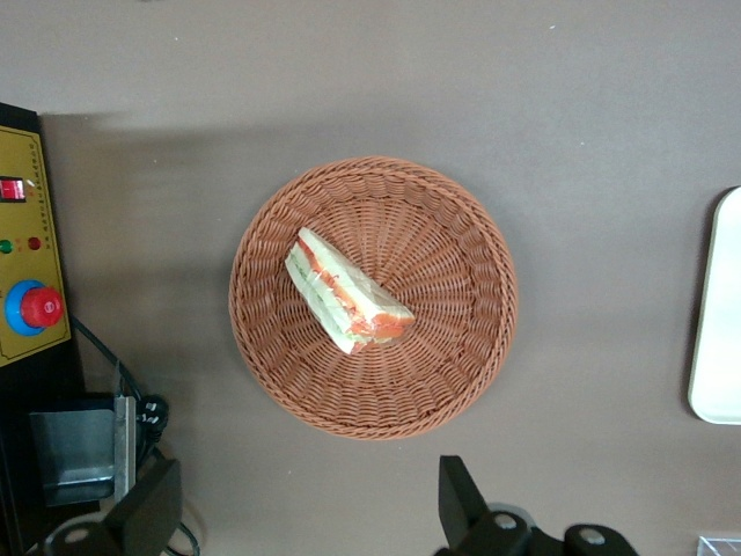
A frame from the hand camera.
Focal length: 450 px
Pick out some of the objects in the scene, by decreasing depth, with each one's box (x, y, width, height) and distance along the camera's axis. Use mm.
- brown wicker basket: [229, 158, 287, 281]; 486 mm
- yellow control box: [0, 126, 71, 241]; 443 mm
- wrapped sandwich: [285, 228, 129, 126]; 418 mm

